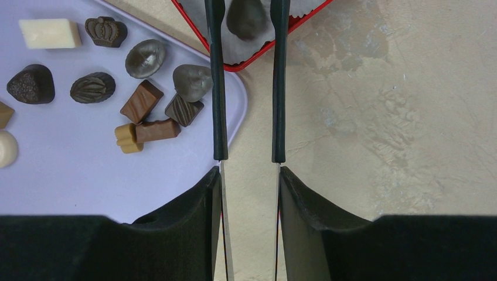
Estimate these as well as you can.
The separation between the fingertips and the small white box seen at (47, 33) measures 7.5 in.
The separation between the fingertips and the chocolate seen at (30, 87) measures 7.9 in.
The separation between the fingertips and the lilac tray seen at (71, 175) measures 8.3 in.
